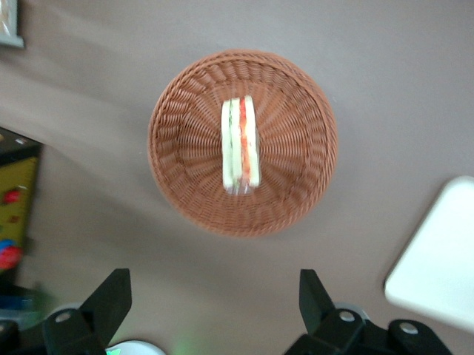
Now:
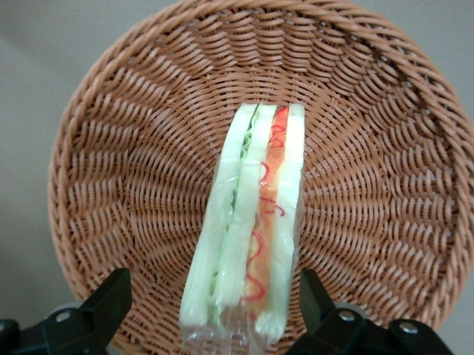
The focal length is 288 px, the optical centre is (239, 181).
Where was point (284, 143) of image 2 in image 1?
[245, 116]
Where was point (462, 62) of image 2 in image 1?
[321, 52]
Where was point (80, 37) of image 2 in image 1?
[136, 88]
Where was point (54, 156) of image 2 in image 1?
[149, 148]
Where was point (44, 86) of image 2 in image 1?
[124, 117]
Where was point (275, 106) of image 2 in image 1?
[238, 99]
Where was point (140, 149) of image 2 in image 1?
[181, 135]
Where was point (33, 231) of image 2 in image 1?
[139, 190]
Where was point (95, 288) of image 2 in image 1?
[182, 202]
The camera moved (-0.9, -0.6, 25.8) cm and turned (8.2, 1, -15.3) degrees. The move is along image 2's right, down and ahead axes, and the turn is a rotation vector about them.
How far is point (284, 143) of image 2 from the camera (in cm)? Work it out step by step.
In image 1: (245, 116)
Lens distortion: small
With the camera's turn undone = (245, 116) rotated by (-8.2, -1, 15.3) degrees = (251, 161)
Disparity in x = 251 - 284 = -33 px
Pixels from centre = 251 - 239 = 12 px
Depth = (focal length * move right - pixels from centre * move ahead) / disparity = (288 * (-0.9) - 12 * 25.8) / (-33) = (-259.2 - 309.6) / (-33) = -568.8 / (-33) = 17.2 cm
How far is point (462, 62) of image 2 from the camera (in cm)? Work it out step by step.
In image 1: (321, 52)
Lens distortion: small
With the camera's turn undone = (321, 52) rotated by (-8.2, -1, 15.3) degrees = (336, 123)
Disparity in x = 336 - 462 = -126 px
Pixels from centre = 336 - 239 = 97 px
Depth = (focal length * move right - pixels from centre * move ahead) / disparity = (288 * (-0.9) - 97 * 25.8) / (-126) = (-259.2 - 2502.6) / (-126) = -2761.8 / (-126) = 21.9 cm
